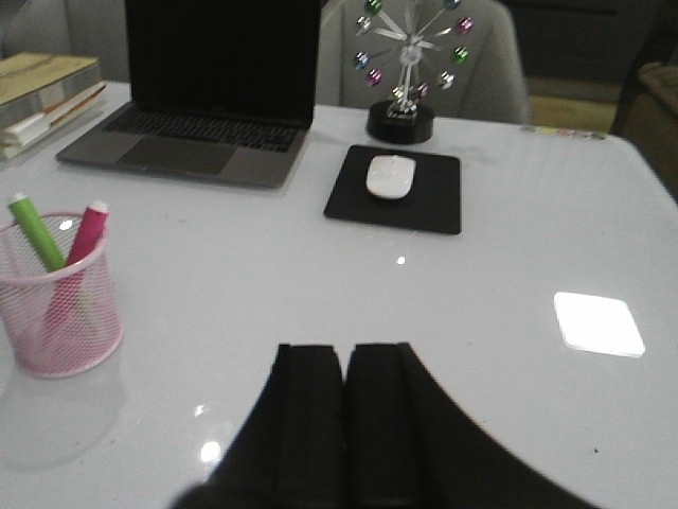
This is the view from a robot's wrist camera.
Length of the straight line joining point (319, 321) and point (317, 107) (mm)? Answer in a sentence.
It comes to 525 mm.

what is distance of point (627, 171) to the camera
Measure in mm. Tell me briefly.
758 mm or so.

How far into the scene is point (399, 494), counting from the camera (mm)? Answer in a sentence.
The depth is 77 mm.

Okay, point (319, 321) versus point (317, 107): which one's closer to the camera? Tell me briefly.
Point (319, 321), I think.

